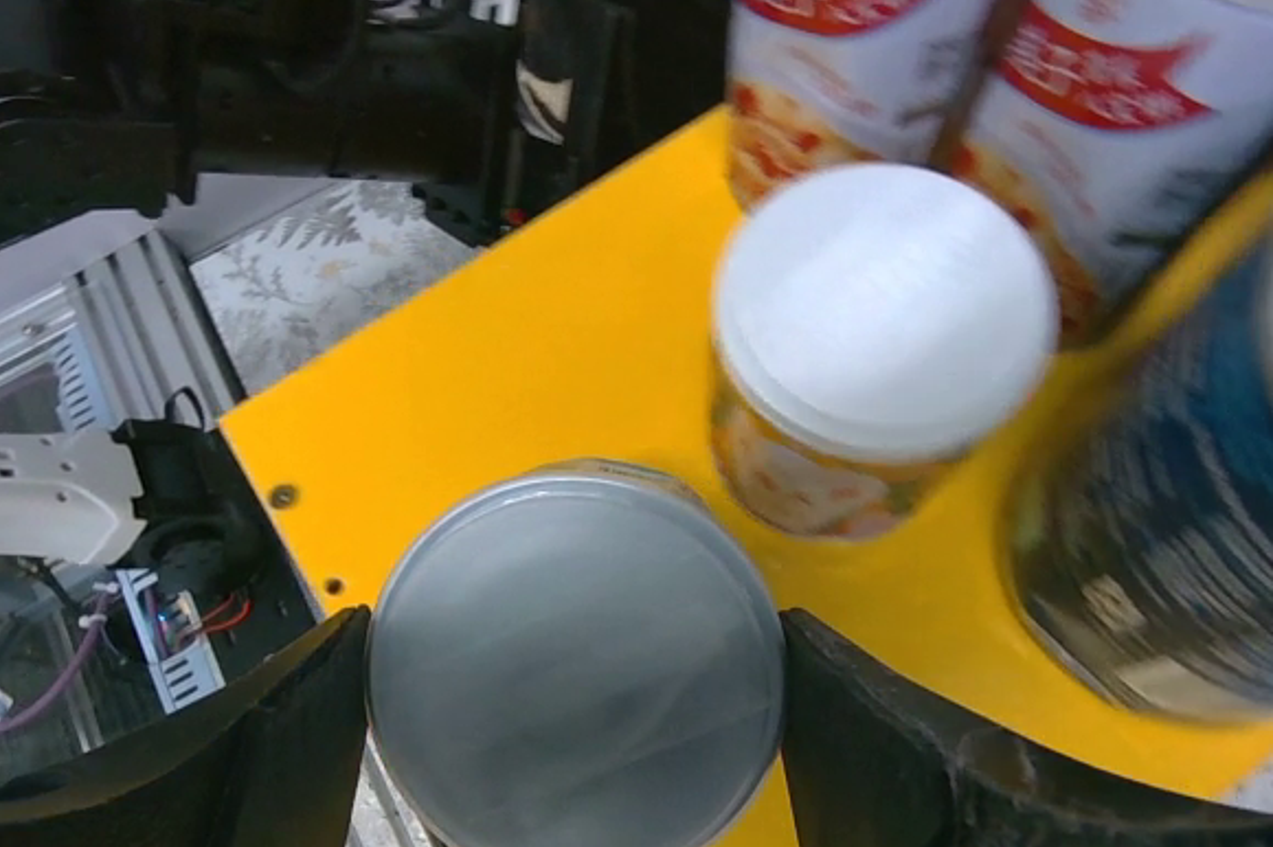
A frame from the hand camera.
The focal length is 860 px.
The lid near (890, 306) has a width of 6.6 cm.
